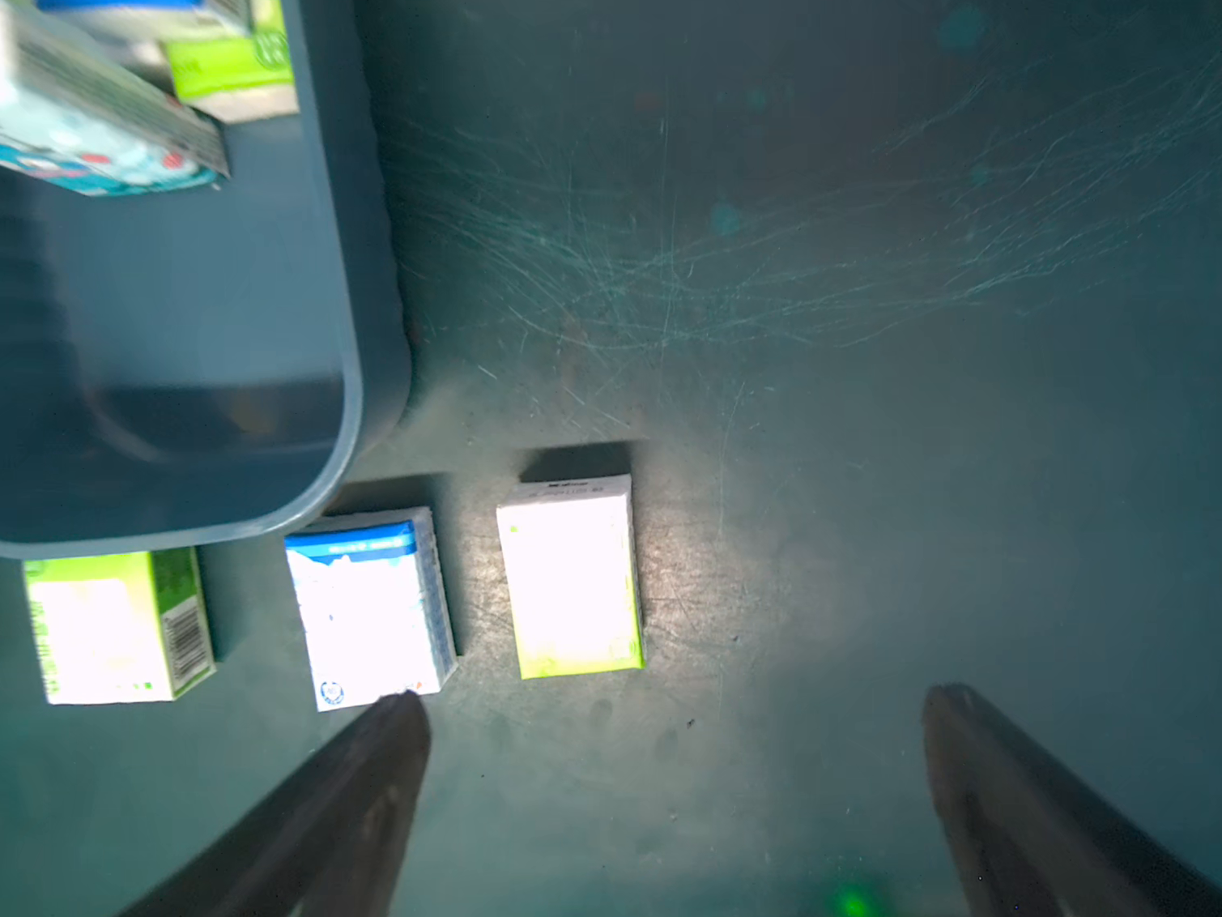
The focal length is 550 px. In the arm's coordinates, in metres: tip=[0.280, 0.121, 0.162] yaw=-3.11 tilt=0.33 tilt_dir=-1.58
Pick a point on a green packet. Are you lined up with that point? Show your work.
Green packet: pixel (230, 74)
Going straight down, the gripper lands at: (662, 494)
Gap right in the image ≈ -0.159 m
Gap up in the image ≈ 0.152 m
Image right, in the arm's axes = (cos(yaw), sin(yaw)) = (cos(-3.11), sin(-3.11)) = (-1.000, -0.032)
Image up, in the arm's axes = (-sin(yaw), cos(yaw)) = (0.032, -1.000)
Move = gap right × image right + gap up × image up = -0.159 × (-1.000, -0.032) + 0.152 × (0.032, -1.000) = (0.164, -0.147) m
Target = tip + move = (0.280, 0.121) + (0.164, -0.147) = (0.444, -0.026) m
Length of the move = √(0.164² + (-0.147)²) = 0.220 m
Lined up (within 0.02 m)? 0.220 ≥ 0.02, so no
